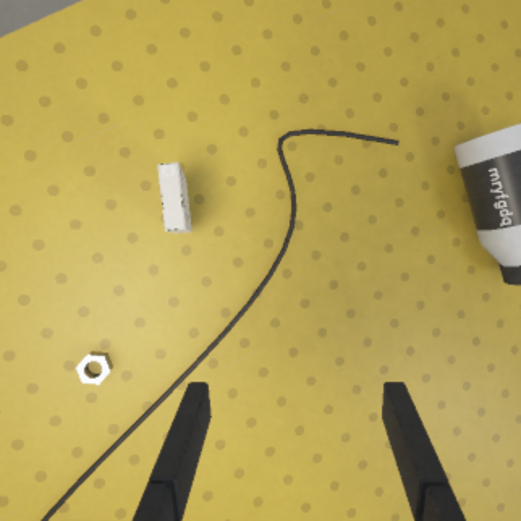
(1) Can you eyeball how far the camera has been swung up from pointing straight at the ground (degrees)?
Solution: 8
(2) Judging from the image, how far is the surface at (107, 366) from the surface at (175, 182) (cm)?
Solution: 12.0
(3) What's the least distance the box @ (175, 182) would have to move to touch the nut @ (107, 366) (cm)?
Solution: 8.4
